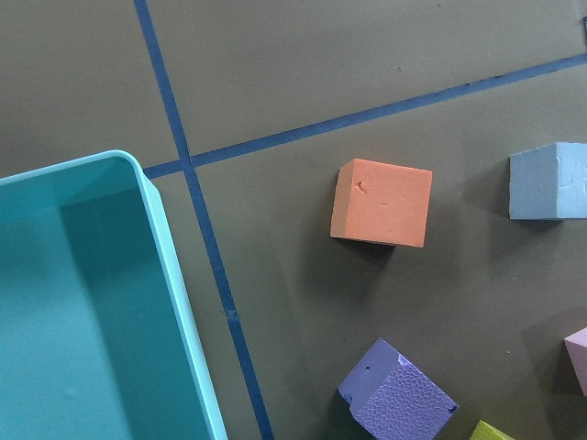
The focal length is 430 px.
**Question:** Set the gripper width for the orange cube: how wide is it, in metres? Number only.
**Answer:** 0.077

